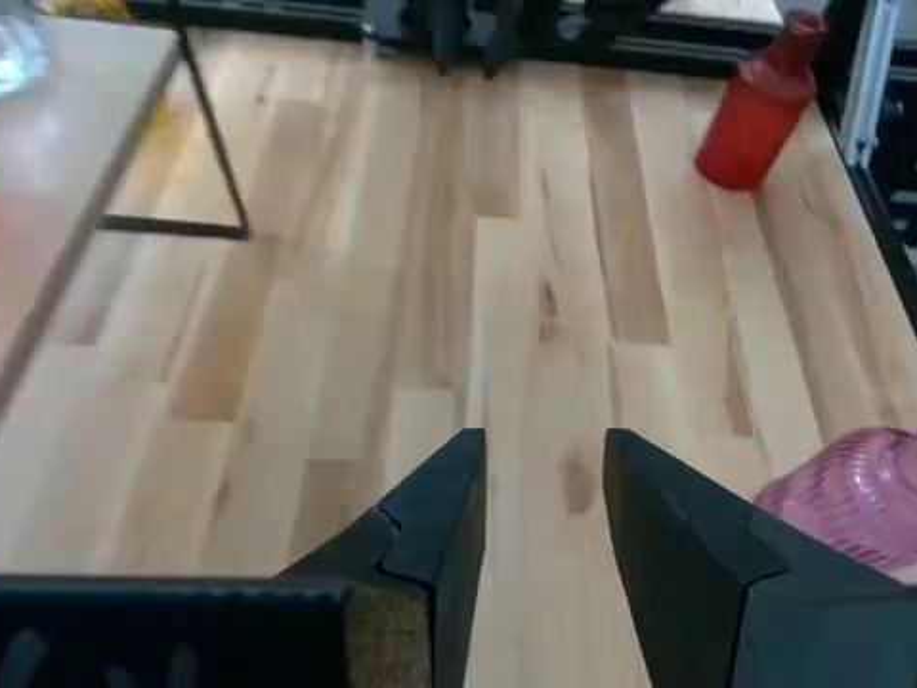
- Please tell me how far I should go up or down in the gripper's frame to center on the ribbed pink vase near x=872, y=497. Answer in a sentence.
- It's 93 mm down.
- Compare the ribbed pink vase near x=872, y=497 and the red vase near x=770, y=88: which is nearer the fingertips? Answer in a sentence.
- Closer one's the ribbed pink vase.
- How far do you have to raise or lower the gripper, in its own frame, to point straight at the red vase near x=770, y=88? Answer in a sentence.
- The gripper should go 80 mm up.
